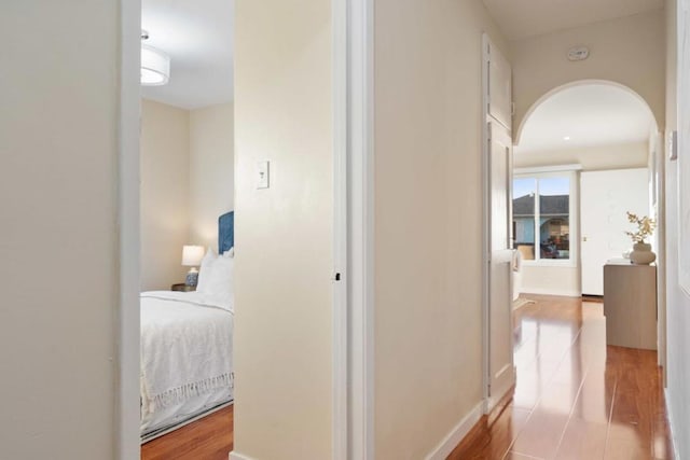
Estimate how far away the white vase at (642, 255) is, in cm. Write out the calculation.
Edges: (628, 256), (656, 256)
Real size ≈ 27.3 cm
Size in the image = 656 - 628 = 28 px
Focal length ≈ 460 px
Depth = focal length × real size / size in the image = 460 × 27.3 / 28 = 448.5 cm
